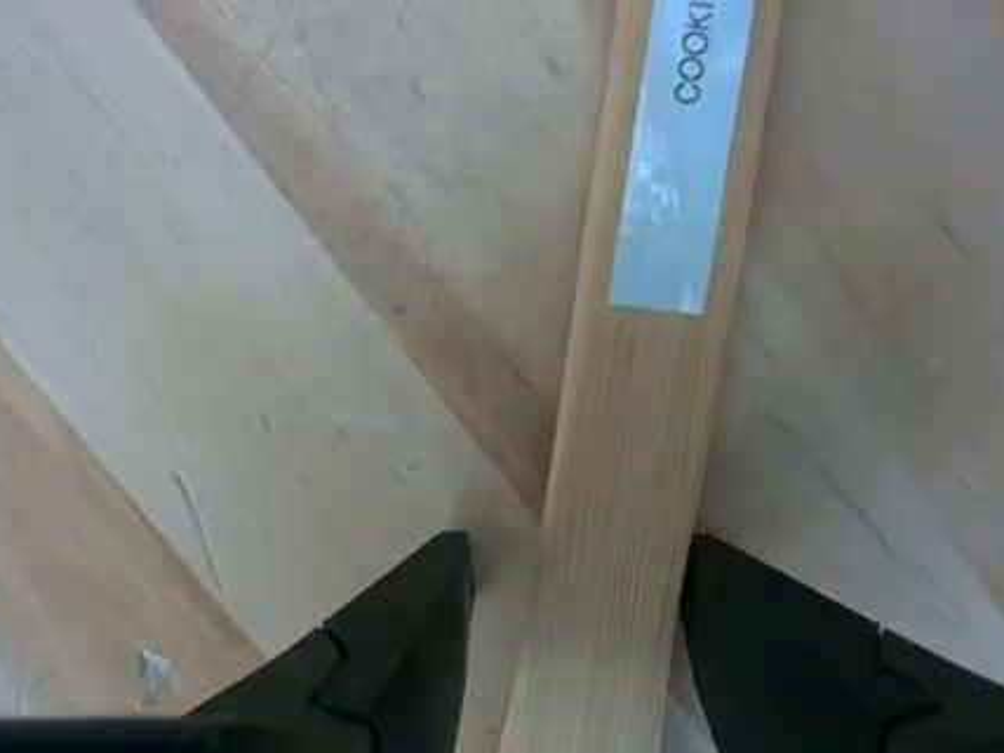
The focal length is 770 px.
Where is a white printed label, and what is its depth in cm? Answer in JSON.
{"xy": [701, 90], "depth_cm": 9.4}
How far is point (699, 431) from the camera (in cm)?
9.8
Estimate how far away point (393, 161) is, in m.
0.102
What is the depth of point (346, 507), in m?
0.110
